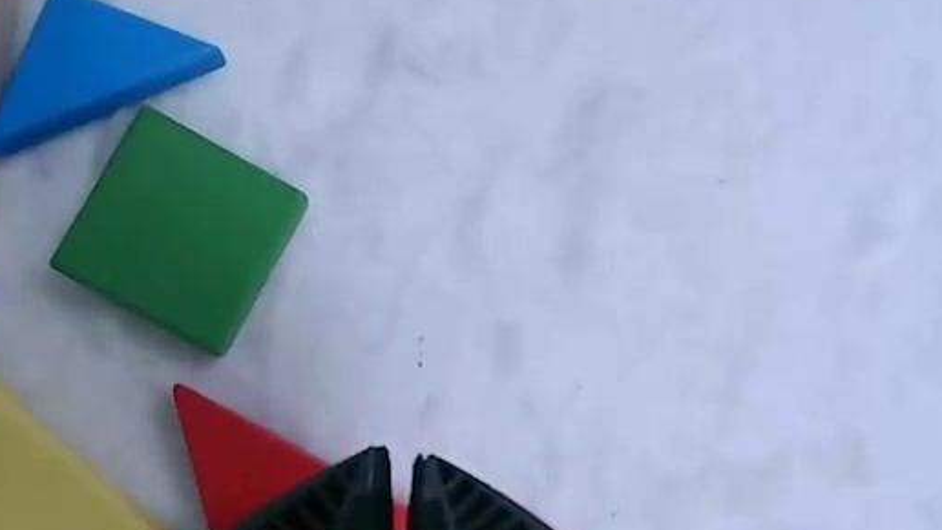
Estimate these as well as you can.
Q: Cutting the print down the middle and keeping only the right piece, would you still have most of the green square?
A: no
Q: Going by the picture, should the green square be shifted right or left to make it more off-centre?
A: left
